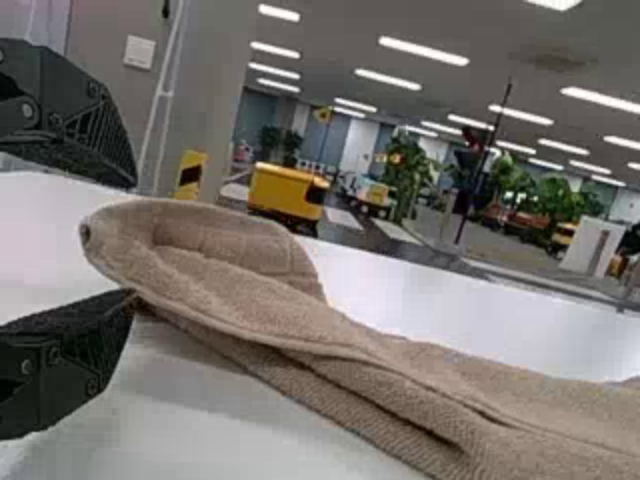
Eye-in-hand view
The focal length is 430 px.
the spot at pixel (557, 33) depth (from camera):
4.43 m
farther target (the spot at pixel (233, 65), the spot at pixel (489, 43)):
the spot at pixel (489, 43)
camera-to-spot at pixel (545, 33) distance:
4.50 m
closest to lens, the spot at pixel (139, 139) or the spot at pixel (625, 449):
the spot at pixel (625, 449)
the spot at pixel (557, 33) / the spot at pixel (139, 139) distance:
4.34 m
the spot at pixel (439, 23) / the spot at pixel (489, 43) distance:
0.68 m
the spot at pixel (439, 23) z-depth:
4.91 m
